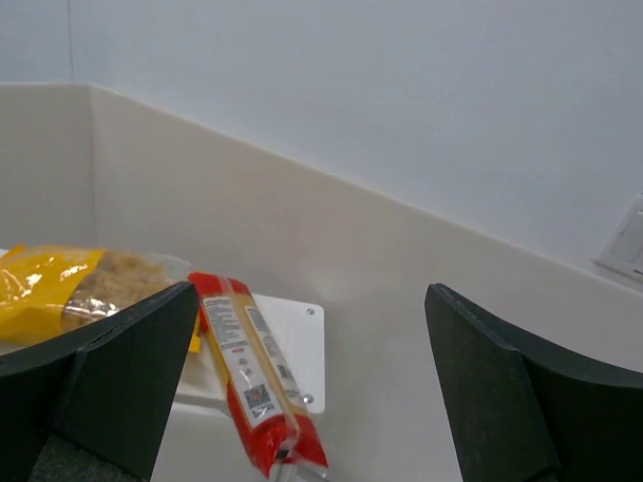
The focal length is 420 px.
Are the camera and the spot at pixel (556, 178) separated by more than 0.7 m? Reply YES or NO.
NO

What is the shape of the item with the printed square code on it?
Long and narrow

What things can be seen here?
A red package, a yellow and clear package, a white plate-like piece, pale walls and two black gripper fingers.

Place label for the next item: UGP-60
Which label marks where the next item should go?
The next item should go to UGP-60.

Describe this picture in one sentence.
Two dark gripper fingers reach toward a long red package and a yellow and clear package beside pale, smooth walls.

